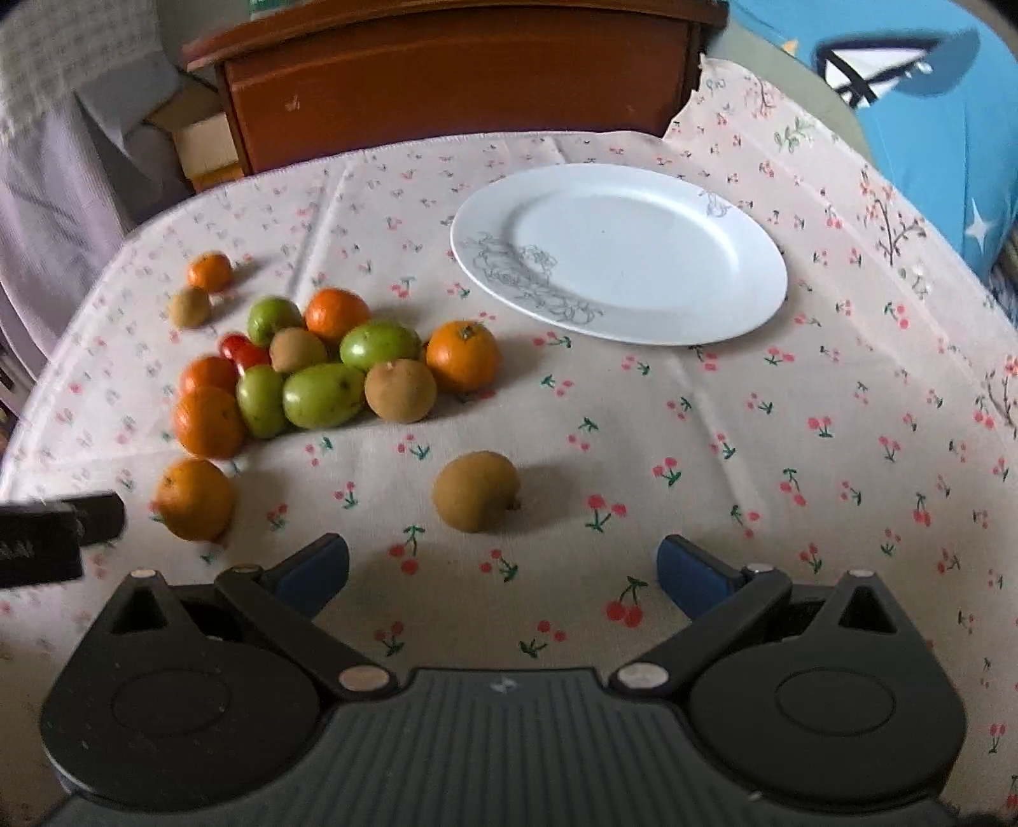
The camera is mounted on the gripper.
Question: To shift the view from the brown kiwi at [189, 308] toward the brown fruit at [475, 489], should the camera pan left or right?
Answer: right

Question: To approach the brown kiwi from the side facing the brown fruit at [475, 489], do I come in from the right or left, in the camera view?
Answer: right

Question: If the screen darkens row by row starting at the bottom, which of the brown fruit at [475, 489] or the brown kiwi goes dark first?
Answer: the brown fruit

